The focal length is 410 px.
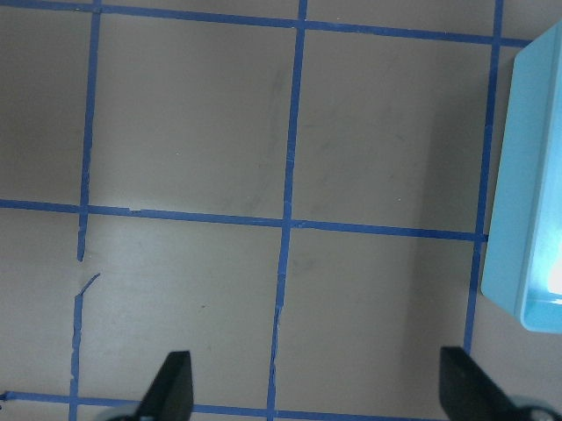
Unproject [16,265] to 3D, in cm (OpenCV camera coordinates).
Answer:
(-32.7, 6.7, 49.9)

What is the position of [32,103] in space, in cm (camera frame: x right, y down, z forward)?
(-30.1, -12.9, 48.9)

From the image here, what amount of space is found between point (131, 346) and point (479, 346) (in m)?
0.435

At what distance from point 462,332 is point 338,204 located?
22.4 centimetres

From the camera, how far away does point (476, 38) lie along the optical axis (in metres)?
0.491

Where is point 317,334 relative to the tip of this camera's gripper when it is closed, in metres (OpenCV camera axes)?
(0.031, 0.097, 0.348)

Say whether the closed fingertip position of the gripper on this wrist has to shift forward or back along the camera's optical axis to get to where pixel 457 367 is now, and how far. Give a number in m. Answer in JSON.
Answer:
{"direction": "back", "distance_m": 0.030}

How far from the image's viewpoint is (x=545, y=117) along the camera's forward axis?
1.341 ft

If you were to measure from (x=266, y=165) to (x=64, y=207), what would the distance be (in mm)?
251

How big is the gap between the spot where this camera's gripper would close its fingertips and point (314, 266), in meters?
0.345

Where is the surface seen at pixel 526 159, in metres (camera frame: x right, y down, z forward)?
(0.262, -0.055, 0.437)

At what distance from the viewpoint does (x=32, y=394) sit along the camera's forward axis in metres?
0.508

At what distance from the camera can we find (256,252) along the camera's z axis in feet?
1.646

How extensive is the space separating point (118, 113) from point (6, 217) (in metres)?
0.187

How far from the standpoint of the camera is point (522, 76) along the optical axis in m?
0.465

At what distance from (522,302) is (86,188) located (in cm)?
50.2

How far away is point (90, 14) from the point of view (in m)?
0.484

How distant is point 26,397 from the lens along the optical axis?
50.8 centimetres

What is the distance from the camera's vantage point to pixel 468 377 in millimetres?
123

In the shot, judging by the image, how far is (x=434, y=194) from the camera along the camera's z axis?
501mm

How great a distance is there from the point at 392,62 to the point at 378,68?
0.018 m

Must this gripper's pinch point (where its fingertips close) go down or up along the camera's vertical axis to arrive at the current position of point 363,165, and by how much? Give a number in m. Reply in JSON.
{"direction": "up", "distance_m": 0.113}
